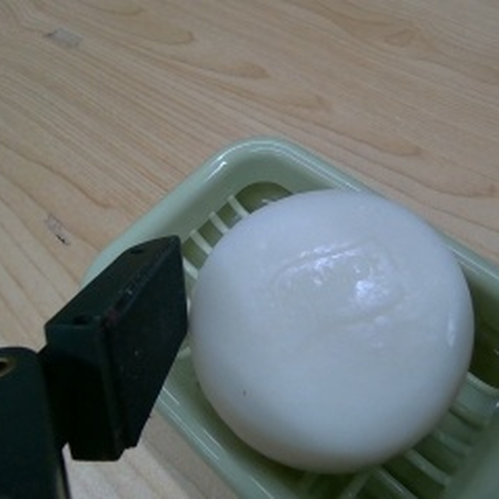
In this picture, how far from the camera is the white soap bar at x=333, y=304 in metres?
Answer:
0.091
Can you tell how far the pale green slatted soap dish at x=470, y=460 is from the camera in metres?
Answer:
0.106
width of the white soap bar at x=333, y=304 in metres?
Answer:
0.058
